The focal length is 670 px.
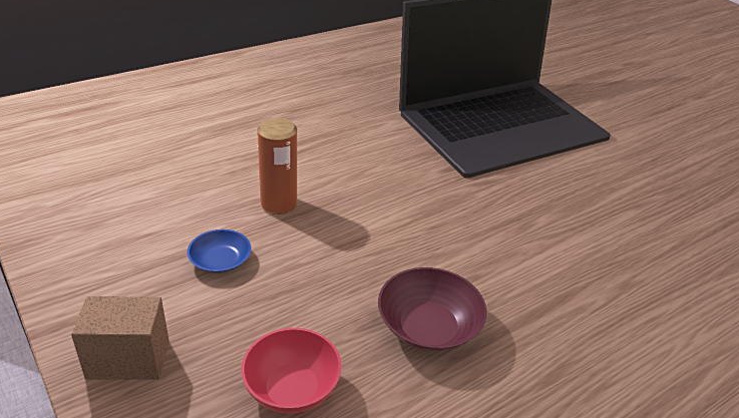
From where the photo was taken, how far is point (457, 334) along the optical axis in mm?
802

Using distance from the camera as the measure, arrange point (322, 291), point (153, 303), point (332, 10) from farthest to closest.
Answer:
point (332, 10), point (322, 291), point (153, 303)

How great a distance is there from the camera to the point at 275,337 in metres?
0.75

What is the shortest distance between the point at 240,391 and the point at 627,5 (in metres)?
1.48

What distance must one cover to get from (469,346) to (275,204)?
0.34 meters

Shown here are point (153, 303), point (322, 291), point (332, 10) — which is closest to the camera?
point (153, 303)

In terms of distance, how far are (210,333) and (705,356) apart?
23.40 inches

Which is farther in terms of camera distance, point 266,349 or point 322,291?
point 322,291

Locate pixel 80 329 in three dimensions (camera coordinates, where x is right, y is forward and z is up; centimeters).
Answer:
(-29.3, 68.7, -12.2)

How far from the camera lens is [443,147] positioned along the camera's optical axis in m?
1.11

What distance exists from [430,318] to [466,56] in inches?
22.50

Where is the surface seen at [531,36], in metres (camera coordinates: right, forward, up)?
(0.305, 1.254, 0.326)

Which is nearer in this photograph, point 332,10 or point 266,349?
point 266,349

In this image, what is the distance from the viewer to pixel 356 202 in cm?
100.1

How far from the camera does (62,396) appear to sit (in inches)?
27.95

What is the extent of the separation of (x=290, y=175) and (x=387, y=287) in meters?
0.22

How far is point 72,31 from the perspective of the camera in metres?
1.34

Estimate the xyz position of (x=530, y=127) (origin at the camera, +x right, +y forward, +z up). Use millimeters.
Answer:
(285, 1183, 145)

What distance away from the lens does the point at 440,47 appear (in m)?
1.17

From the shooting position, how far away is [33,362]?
1.80 m

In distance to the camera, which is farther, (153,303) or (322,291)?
(322,291)

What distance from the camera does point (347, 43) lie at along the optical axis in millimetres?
1431

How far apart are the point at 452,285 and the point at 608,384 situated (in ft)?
0.70
